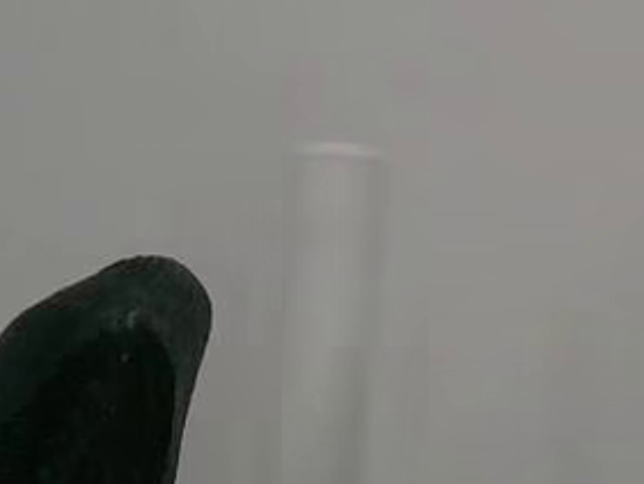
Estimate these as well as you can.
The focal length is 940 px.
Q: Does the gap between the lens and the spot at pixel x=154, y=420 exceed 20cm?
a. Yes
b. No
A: b. No
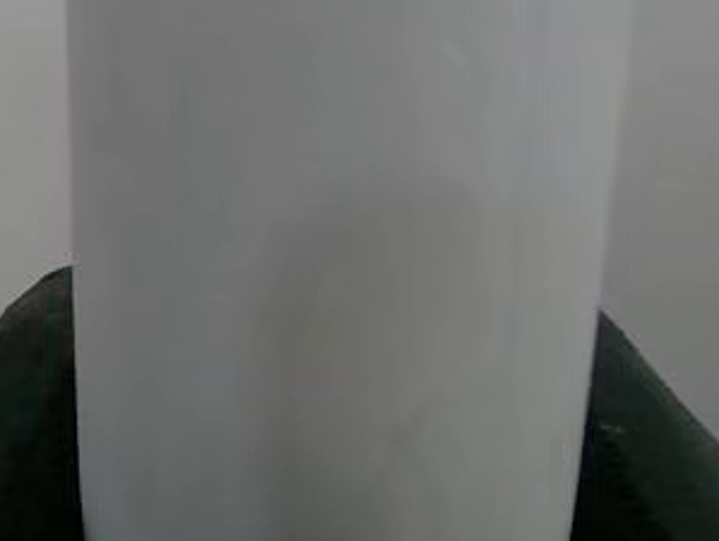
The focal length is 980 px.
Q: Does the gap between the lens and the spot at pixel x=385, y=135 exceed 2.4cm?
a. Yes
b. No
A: a. Yes
